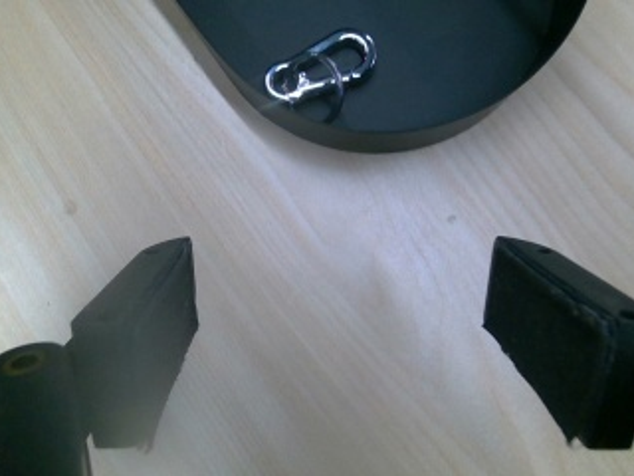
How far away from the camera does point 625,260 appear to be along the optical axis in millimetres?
177

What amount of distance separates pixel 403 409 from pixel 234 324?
2.99 inches

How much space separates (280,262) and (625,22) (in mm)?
178

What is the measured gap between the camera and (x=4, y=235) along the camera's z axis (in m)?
0.181

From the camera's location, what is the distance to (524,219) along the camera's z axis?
7.02 inches

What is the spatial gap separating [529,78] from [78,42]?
0.191 metres

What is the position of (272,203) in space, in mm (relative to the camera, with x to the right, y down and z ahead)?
(-19, -15, 180)

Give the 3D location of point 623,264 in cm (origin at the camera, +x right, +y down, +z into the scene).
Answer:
(12.4, 1.1, 17.7)

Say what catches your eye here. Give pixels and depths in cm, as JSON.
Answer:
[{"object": "silver carabiner clip", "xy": [323, 66], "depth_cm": 18.4}]

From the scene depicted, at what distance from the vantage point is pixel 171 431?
173 millimetres

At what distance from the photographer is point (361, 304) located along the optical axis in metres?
0.176

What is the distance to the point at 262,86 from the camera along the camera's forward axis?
18.4cm

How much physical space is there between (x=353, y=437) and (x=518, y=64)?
0.550ft

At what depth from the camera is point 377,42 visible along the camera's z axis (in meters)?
0.185

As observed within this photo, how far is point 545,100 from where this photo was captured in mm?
183
